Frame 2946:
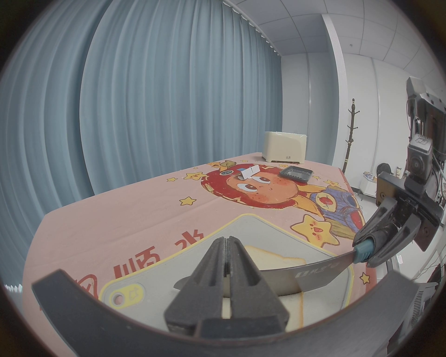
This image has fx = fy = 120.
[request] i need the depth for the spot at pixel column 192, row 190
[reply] It's 12.3 inches away.
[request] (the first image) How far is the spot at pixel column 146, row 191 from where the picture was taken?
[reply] The spot at pixel column 146, row 191 sits about 11.8 inches away.
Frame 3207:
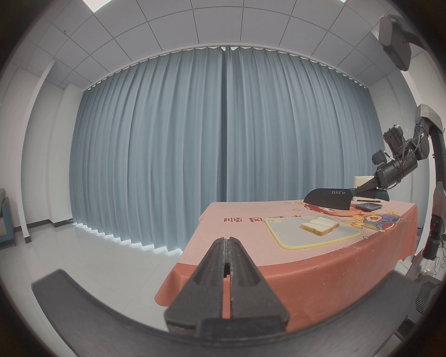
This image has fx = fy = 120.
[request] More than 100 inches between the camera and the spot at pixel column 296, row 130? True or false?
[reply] False.
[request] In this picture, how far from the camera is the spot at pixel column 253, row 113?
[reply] 48.9 inches or so.
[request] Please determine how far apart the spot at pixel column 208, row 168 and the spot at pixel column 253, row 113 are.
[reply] It comes to 31.5 inches.
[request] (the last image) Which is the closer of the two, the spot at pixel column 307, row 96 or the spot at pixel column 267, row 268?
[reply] The spot at pixel column 267, row 268 is nearer the lens.
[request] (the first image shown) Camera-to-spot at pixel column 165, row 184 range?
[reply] Roughly 13.6 inches.
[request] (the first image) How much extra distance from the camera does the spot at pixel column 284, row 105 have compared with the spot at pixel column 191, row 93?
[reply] Roughly 52.8 inches.
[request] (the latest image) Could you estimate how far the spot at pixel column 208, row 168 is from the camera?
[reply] Close to 47.8 inches.
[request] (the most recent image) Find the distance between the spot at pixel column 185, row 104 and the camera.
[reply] Roughly 47.6 inches from the viewpoint.
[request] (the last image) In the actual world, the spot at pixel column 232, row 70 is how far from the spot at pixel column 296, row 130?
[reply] Close to 42.7 inches.
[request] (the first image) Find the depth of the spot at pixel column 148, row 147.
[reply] 30.5 inches or so.
